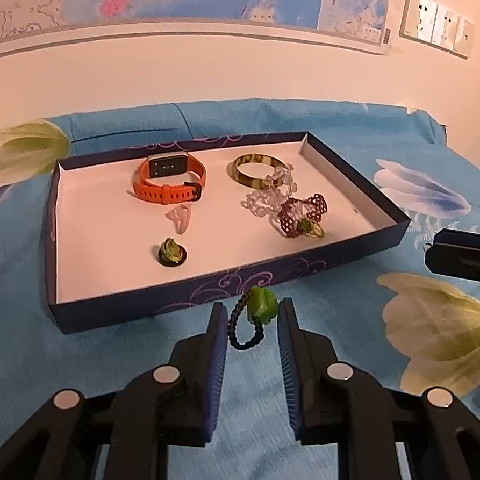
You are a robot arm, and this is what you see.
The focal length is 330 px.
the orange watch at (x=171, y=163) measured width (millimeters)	73
